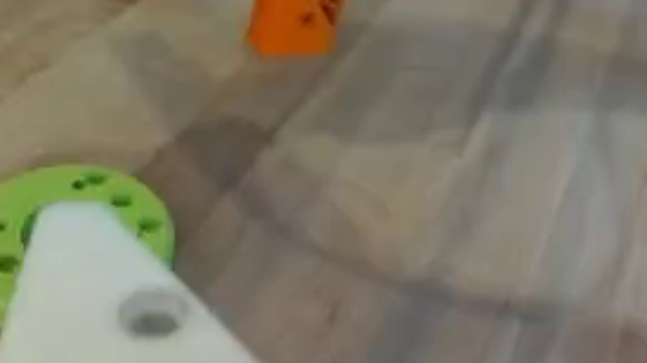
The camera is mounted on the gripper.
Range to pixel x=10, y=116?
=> 43.8cm from the camera.
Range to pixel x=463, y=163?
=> 46.1cm from the camera.
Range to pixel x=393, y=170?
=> 44.9cm from the camera.
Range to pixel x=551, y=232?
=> 43.0cm from the camera.
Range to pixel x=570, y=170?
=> 47.0cm from the camera.
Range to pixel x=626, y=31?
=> 59.6cm from the camera.
